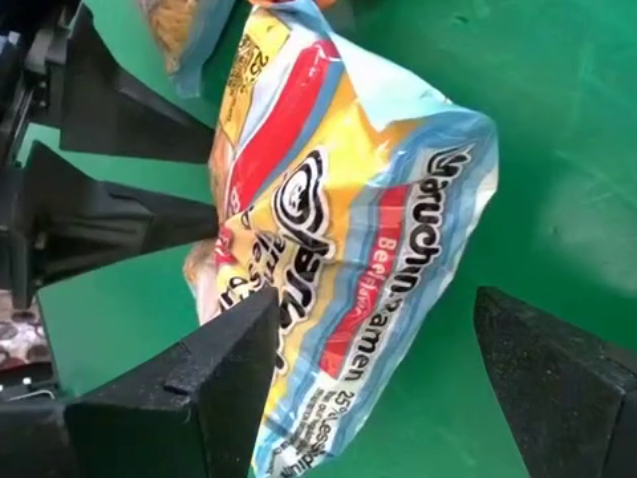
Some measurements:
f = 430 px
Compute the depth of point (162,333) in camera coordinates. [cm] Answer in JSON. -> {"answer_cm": 26.3}
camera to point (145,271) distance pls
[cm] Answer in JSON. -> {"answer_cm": 27.6}
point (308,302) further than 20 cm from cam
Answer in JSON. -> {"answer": false}
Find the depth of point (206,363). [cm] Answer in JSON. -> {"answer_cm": 6.8}
